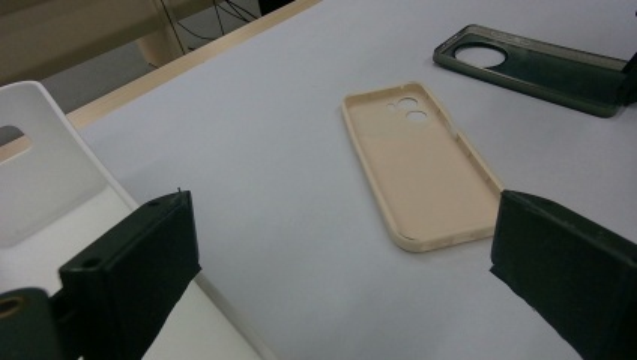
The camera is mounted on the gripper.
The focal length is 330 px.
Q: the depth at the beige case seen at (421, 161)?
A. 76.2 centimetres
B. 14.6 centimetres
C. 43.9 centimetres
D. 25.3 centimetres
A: D
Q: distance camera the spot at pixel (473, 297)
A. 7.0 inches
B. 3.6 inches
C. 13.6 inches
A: A
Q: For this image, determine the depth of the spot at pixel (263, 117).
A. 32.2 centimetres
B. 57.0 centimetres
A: A
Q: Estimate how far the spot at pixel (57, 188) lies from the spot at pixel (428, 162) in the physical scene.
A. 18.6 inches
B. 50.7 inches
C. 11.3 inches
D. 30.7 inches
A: C
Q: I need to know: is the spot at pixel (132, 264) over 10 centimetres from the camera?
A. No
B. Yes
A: A
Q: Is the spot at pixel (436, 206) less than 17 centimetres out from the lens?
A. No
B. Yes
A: A
